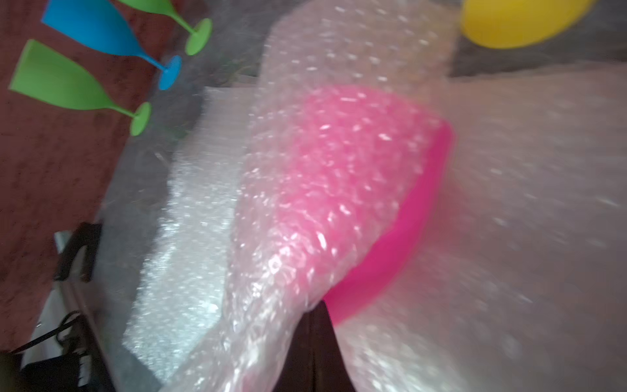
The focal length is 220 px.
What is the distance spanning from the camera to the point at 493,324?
4.43 inches

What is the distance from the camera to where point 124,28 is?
0.372 metres

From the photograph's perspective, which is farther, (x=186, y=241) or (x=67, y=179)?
(x=67, y=179)

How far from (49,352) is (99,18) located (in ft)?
1.791

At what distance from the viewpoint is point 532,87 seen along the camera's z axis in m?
0.122

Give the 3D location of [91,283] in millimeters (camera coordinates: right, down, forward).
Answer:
(-412, 161, 415)

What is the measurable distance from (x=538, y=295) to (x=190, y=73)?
520 mm

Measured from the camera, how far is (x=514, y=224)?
115 mm

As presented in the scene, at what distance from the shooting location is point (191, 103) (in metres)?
0.383

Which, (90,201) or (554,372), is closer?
(554,372)

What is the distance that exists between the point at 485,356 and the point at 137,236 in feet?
1.492

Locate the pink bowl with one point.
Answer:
(400, 231)

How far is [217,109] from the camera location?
0.267 metres

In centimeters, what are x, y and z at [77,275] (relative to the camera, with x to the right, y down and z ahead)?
(-44.3, 14.8, 41.8)

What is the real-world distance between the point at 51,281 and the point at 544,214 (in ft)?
2.766

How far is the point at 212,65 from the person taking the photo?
0.377m

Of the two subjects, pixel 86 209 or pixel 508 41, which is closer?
pixel 508 41

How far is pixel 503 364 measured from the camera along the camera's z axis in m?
0.107
